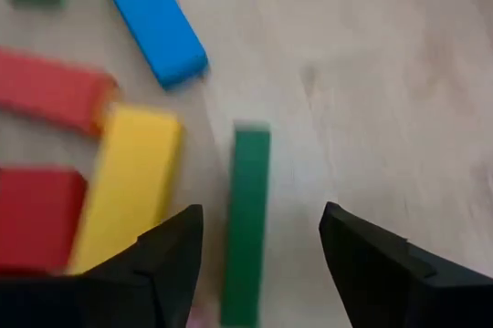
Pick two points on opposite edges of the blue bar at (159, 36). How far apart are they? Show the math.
Actual size: about 2.4 cm
Edges: (139, 48), (187, 21)
Size in the image = sqrt((187 - 139)^2 + (48 - 21)^2) = 55 px
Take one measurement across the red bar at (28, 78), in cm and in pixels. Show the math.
Actual size: about 2.5 cm
Edges: (18, 113), (36, 56)
Size in the image = sqrt((36 - 18)^2 + (113 - 56)^2) = 60 px
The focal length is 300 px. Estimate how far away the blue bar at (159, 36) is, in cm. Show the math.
Distance = focal length * actual size / size in the image = 300 * 2.4 / 55 = 13.1 cm
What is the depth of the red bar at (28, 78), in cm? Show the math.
Distance = focal length * actual size / size in the image = 300 * 2.5 / 60 = 12.5 cm
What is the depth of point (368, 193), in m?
0.135
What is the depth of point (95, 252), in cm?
11.7
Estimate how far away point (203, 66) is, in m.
0.135
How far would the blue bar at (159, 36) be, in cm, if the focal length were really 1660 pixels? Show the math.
Distance = focal length * actual size / size in the image = 1660 * 2.4 / 55 = 72.4 cm
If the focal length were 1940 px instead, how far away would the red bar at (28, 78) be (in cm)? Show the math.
Distance = focal length * actual size / size in the image = 1940 * 2.5 / 60 = 80.8 cm
